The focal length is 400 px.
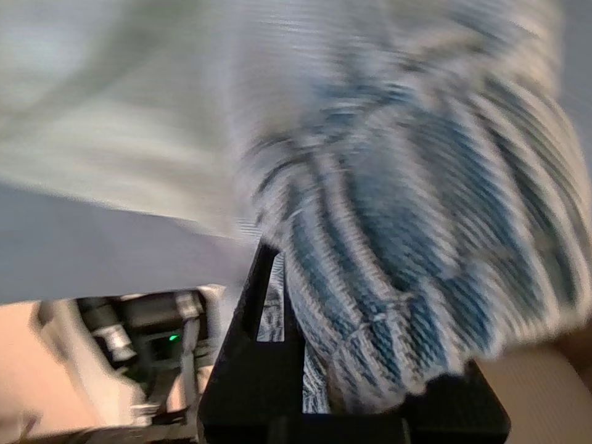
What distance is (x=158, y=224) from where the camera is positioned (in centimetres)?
30.1

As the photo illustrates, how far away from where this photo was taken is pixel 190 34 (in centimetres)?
22.9

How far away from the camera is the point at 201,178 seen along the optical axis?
27.7 cm

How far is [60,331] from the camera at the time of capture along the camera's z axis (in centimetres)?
88.4

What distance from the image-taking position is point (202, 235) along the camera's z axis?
0.303 m

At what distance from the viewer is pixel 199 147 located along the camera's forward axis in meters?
0.265

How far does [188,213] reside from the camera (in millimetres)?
294

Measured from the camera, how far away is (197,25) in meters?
0.225

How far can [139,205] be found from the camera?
0.965 feet

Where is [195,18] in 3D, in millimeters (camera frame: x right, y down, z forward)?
(-57, -115, 224)

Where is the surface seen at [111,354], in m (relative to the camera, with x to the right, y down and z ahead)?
(-0.431, 0.312, 0.920)
